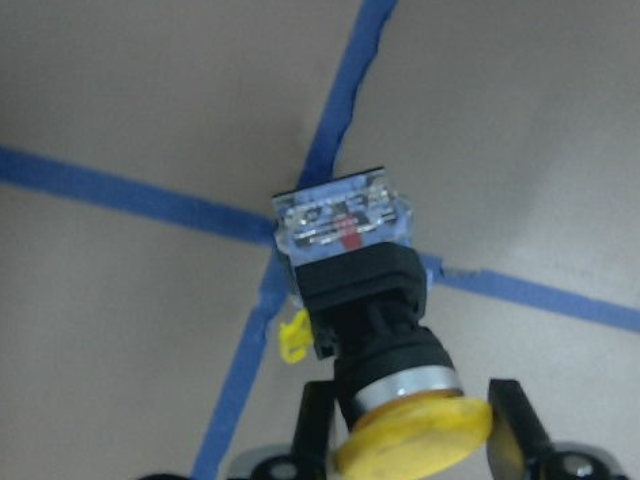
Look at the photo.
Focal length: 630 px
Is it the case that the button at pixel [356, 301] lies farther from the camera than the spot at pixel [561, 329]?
no
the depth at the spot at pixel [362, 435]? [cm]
13.5 cm
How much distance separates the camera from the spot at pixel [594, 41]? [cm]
21.3 cm
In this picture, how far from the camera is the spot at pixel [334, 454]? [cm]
13.7 cm
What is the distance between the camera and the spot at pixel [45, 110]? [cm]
18.5 cm
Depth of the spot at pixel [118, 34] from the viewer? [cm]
18.4 cm
